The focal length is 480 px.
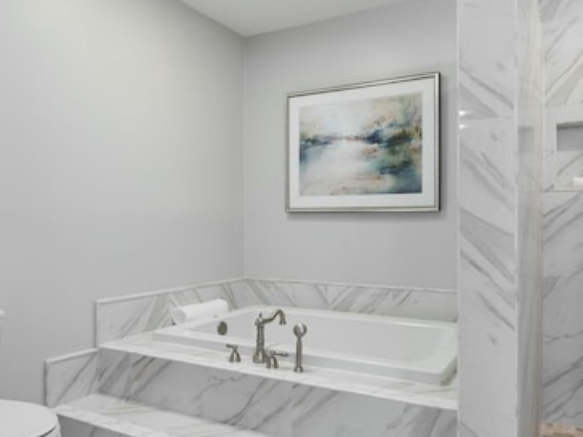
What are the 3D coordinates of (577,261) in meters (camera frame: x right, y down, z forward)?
(1.57, 0.24, 2.49)

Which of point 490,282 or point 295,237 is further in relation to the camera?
point 295,237

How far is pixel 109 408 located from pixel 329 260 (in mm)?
1614

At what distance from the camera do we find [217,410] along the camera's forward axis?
2292 millimetres

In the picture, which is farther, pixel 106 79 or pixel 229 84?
pixel 229 84

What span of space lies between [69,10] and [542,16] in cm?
252

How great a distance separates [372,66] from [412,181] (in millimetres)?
835

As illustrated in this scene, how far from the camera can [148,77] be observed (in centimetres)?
302

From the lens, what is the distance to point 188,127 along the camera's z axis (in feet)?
10.8

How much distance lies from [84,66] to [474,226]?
226 cm

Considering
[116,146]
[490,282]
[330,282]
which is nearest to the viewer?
[490,282]

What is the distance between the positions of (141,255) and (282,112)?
143 cm

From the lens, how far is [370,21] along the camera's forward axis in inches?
127

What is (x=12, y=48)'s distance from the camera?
93.7 inches

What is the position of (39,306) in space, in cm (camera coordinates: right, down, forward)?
(-121, 43, 248)

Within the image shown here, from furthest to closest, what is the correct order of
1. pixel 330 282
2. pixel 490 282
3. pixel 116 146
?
1. pixel 330 282
2. pixel 116 146
3. pixel 490 282

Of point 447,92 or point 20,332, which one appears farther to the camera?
point 447,92

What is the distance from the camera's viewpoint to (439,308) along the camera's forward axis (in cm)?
295

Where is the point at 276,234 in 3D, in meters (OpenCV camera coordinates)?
(-0.10, 0.12, 3.62)

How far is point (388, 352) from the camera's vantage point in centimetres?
293

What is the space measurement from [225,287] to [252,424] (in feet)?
4.84

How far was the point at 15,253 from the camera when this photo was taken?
7.80 feet

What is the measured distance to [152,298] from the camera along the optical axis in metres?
3.03
